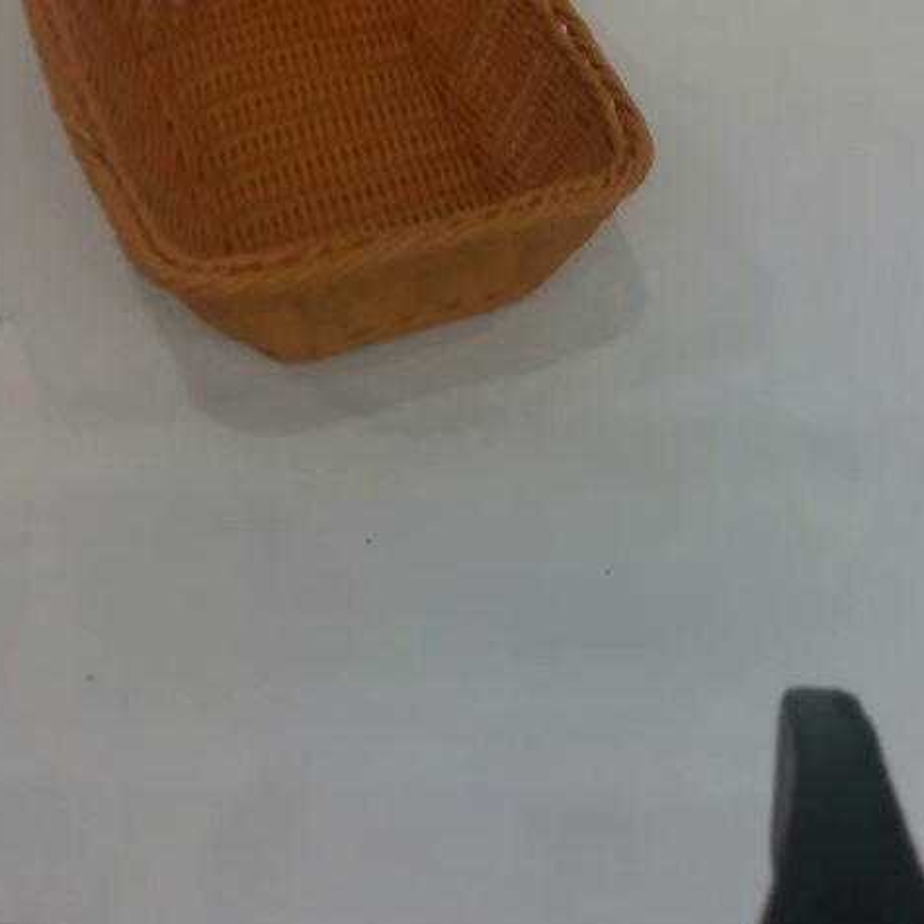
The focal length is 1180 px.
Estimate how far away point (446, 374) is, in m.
0.507
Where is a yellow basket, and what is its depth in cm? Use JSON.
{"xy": [329, 167], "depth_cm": 55.5}
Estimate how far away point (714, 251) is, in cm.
55.4
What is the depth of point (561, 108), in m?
0.506
